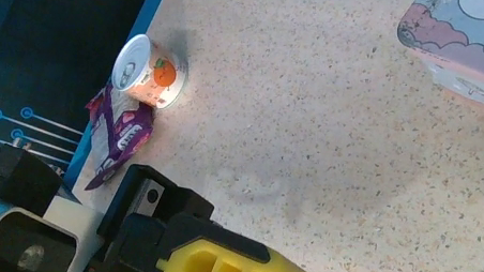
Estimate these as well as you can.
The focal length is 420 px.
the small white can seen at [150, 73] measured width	9cm
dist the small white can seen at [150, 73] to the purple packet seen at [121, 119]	8cm
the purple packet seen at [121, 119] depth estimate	54cm
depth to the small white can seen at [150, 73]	49cm
